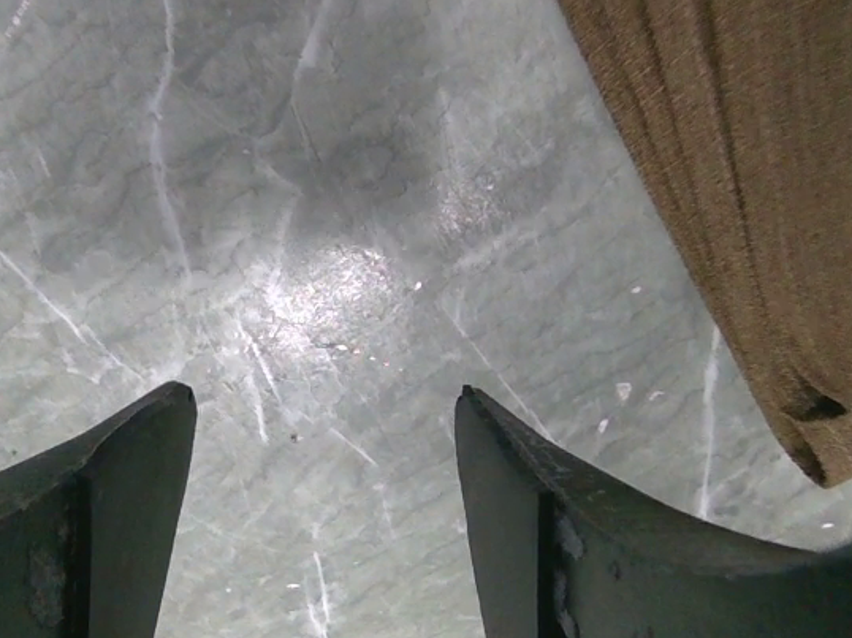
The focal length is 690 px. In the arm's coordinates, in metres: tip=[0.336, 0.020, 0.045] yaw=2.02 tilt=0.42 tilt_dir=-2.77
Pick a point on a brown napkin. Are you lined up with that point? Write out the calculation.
Brown napkin: pixel (806, 59)
Going straight down, the gripper lands at: (322, 320)
Offset right in the picture ≈ 0.109 m
Offset up in the picture ≈ 0.067 m
Picture right, in the arm's axes = (cos(yaw), sin(yaw)) = (cos(2.02), sin(2.02)) = (-0.434, 0.901)
Picture up, in the arm's axes = (-sin(yaw), cos(yaw)) = (-0.901, -0.434)
Move = offset right · picture right + offset up · picture up = 0.109 · (-0.434, 0.901) + 0.067 · (-0.901, -0.434) = (-0.108, 0.069) m
Target = tip + move = (0.336, 0.020) + (-0.108, 0.069) = (0.228, 0.089) m
Distance to move = √((-0.108)² + 0.069²) = 0.128 m
Lined up (within 0.02 m)? 0.128 ≥ 0.02, so no
